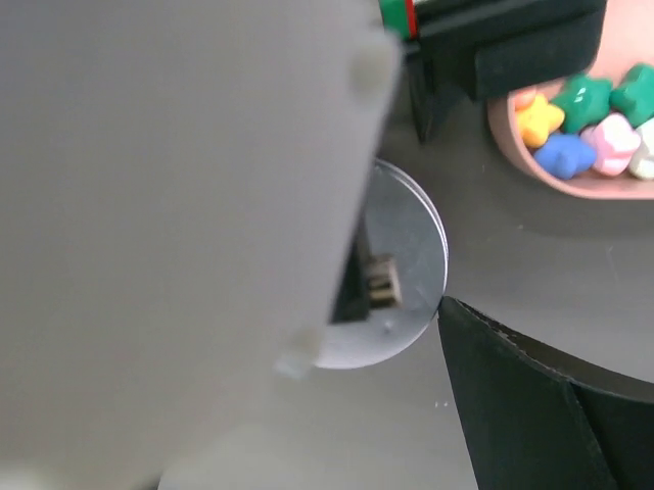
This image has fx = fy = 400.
**In this image, which is closer: the point at 544,103 or the point at 420,204?
A: the point at 544,103
B: the point at 420,204**
B: the point at 420,204

**Which lies at a shorter distance from the camera: the point at 617,319 or the point at 311,423?
A: the point at 617,319
B: the point at 311,423**
A: the point at 617,319

**Find the distance between the point at 401,87 and the camera.
A: 10.4 cm
B: 18.5 cm**
B: 18.5 cm

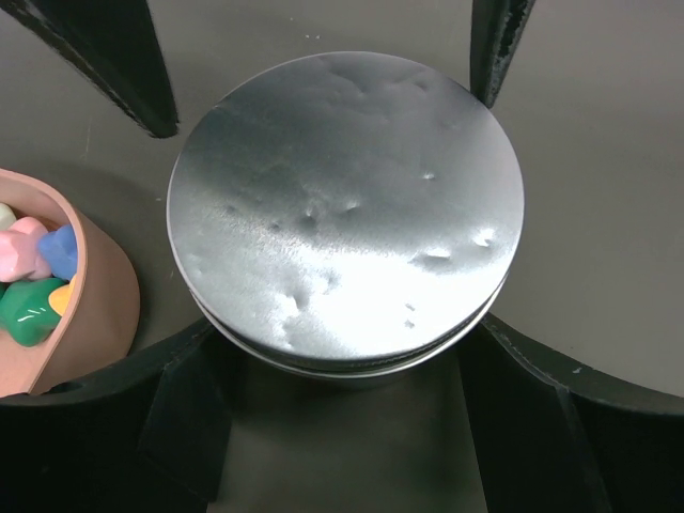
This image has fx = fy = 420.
**In this image, which is closer: the point at 95,128 or the point at 568,466?
A: the point at 95,128
B: the point at 568,466**
B: the point at 568,466

**Which lies at a shorter distance from the camera: the point at 114,118 or the point at 82,40?
A: the point at 114,118
B: the point at 82,40**
B: the point at 82,40

**Find the distance between the point at 310,297 and the camera.
A: 5.4 cm
B: 3.5 cm
C: 2.2 cm
D: 8.4 cm**
D: 8.4 cm

